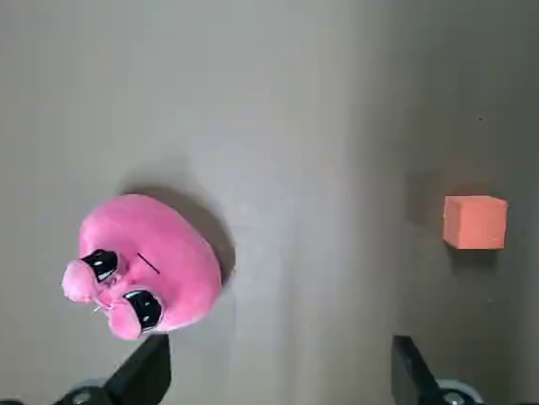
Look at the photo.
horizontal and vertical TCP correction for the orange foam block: 0.23 meters to the right, 0.01 meters up
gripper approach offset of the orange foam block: 0.34 meters
